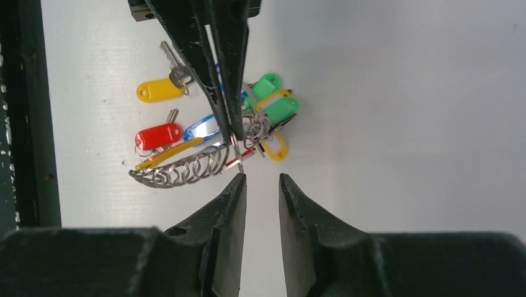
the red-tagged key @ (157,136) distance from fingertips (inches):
6.9
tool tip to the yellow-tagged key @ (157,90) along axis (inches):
5.7
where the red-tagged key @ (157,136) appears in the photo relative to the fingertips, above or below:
above
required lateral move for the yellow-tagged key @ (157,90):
left
